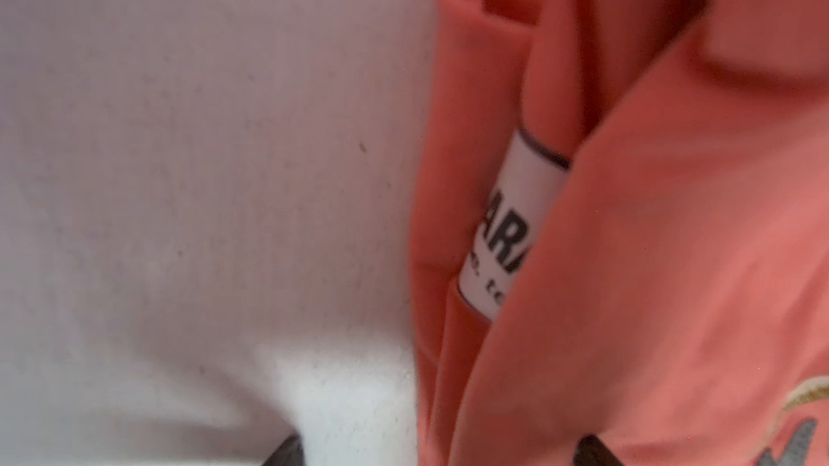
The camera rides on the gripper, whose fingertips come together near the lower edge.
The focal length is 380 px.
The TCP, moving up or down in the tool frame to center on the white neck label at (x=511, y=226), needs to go 62 mm up.
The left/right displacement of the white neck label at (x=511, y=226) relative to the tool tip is 13 mm to the right.
